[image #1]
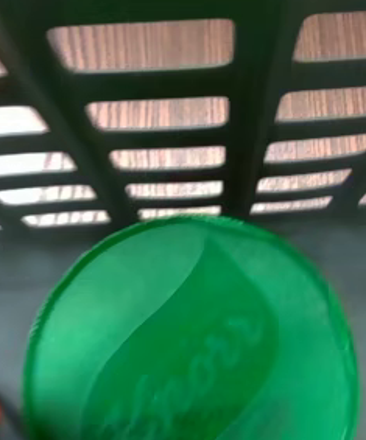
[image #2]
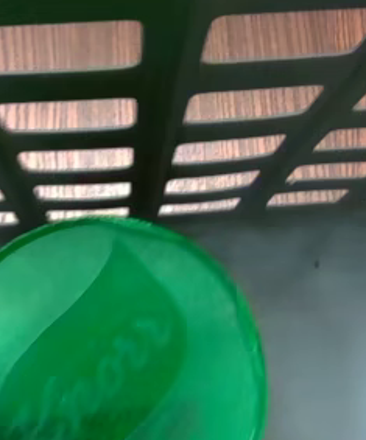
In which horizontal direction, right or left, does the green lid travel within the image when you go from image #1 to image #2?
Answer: left
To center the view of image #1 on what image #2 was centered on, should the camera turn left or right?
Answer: right
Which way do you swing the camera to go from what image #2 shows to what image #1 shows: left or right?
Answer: left
